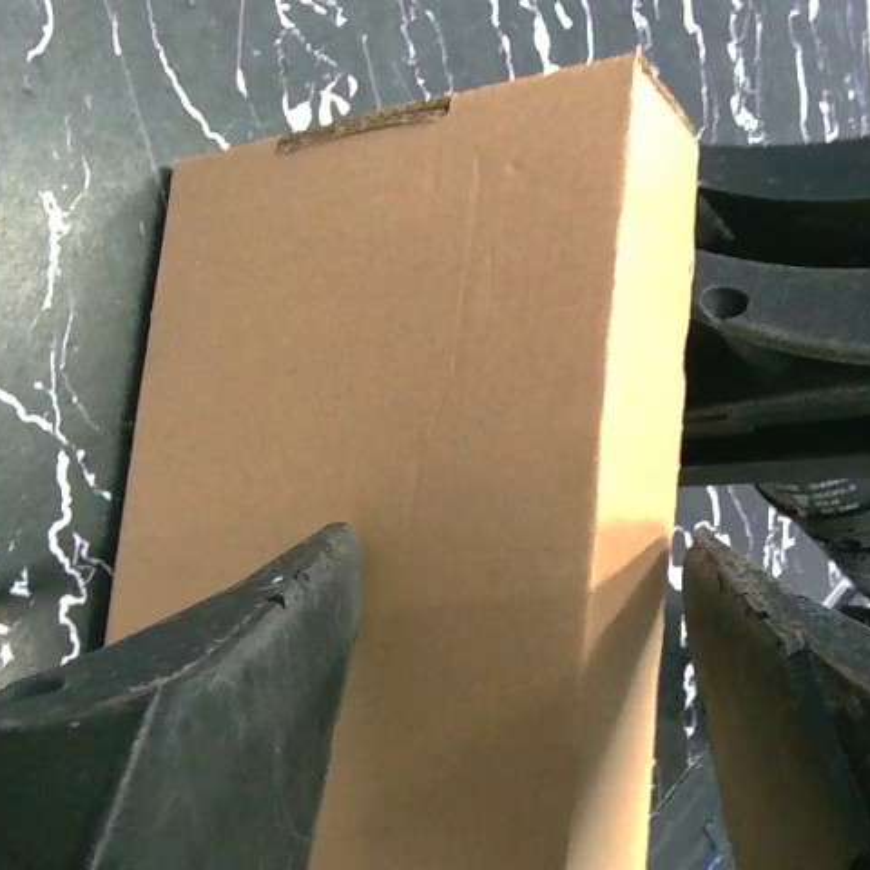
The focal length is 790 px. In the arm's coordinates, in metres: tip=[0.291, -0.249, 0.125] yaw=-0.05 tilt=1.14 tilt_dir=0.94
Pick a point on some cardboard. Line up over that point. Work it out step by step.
Cardboard: pixel (412, 370)
Where the gripper would land: (517, 535)
Offset right in the image ≈ -0.015 m
Offset up in the image ≈ 0.030 m
Image right, in the arm's axes = (cos(yaw), sin(yaw)) = (cos(-0.05), sin(-0.05)) = (0.999, -0.050)
Image up, in the arm's axes = (-sin(yaw), cos(yaw)) = (0.050, 0.999)
Move = offset right × image right + offset up × image up = -0.015 × (0.999, -0.050) + 0.030 × (0.050, 0.999) = (-0.013, 0.031) m
New position = tip + move = (0.291, -0.249) + (-0.013, 0.031) = (0.278, -0.218) m
Length of the move = √((-0.013)² + 0.031²) = 0.034 m
Already lined up (within 0.02 m)? 0.034 ≥ 0.02, so no
